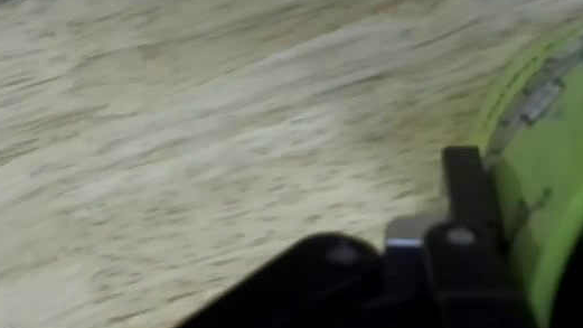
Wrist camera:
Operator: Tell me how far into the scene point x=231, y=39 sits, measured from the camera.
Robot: 0.20 m
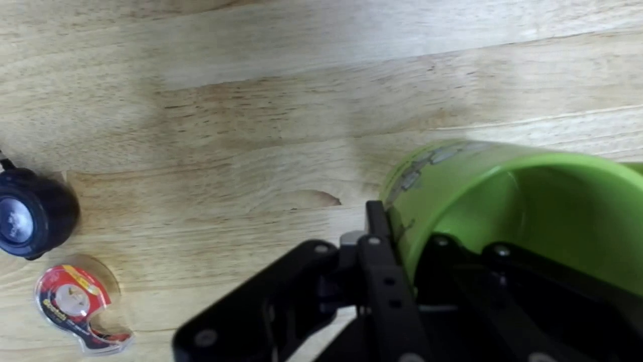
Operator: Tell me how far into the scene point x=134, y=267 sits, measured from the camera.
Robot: 0.32 m
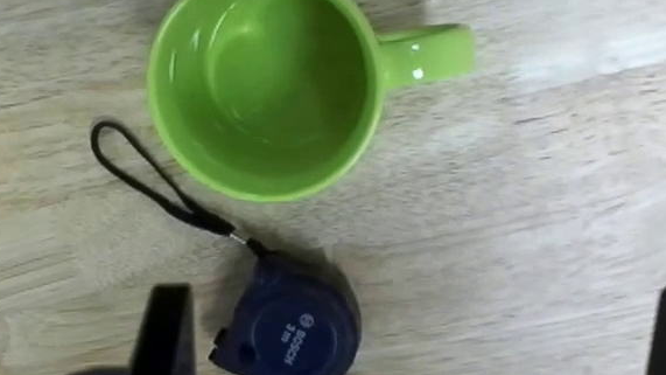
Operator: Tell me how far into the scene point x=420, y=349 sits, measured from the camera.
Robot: 0.43 m
